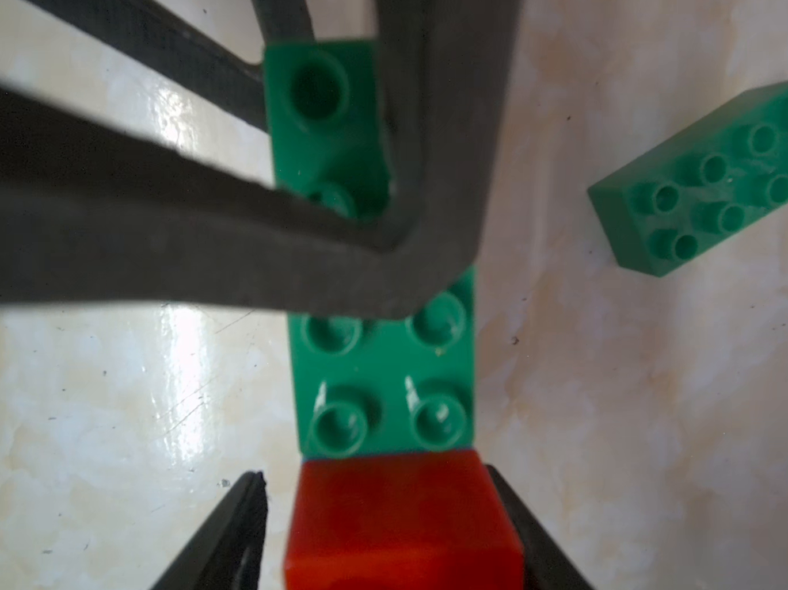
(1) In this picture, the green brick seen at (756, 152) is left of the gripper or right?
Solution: Right
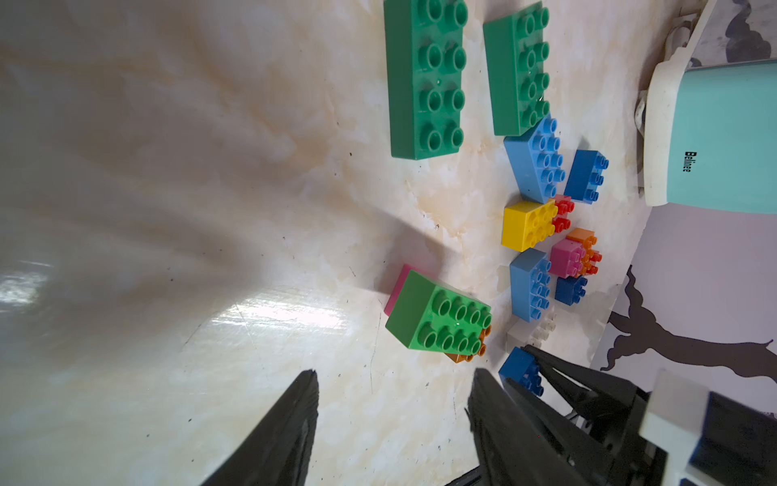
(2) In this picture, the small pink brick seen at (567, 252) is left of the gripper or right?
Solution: Right
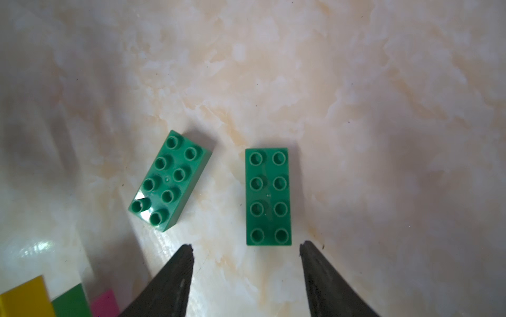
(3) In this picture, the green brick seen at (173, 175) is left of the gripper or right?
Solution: Left
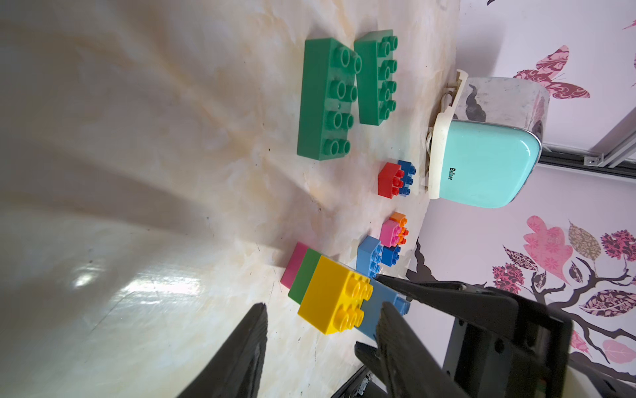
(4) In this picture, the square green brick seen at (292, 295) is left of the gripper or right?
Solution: Left
